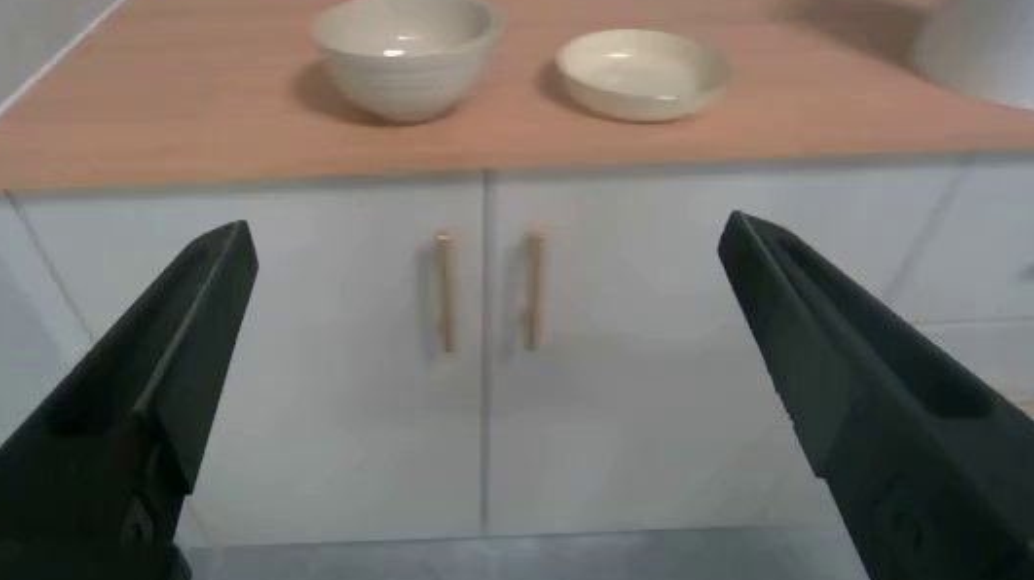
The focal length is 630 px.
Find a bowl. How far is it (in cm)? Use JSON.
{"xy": [388, 72], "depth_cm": 45.1}
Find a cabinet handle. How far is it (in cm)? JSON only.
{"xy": [443, 236], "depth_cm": 53.9}
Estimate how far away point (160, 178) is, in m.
0.475
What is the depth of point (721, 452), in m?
0.798
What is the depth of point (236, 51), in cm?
65.1
